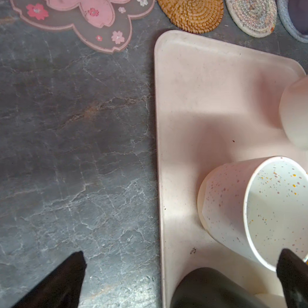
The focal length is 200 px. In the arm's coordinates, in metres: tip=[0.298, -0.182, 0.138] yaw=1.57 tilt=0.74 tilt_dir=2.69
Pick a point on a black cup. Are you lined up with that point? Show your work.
Black cup: pixel (209, 297)
Going straight down, the gripper lands at: (134, 222)
Error right in the image ≈ 0.065 m
Error up in the image ≈ -0.061 m
Image right, in the arm's axes = (cos(yaw), sin(yaw)) = (cos(1.57), sin(1.57)) = (0.001, 1.000)
Image up, in the arm's axes = (-sin(yaw), cos(yaw)) = (-1.000, 0.001)
Move = error right × image right + error up × image up = 0.065 × (0.001, 1.000) + (-0.061) × (-1.000, 0.001) = (0.061, 0.065) m
New position = tip + move = (0.298, -0.182) + (0.061, 0.065) = (0.359, -0.117) m
Length of the move = √(0.061² + 0.065²) = 0.089 m
Lined up (within 0.02 m)? 0.089 ≥ 0.02, so no
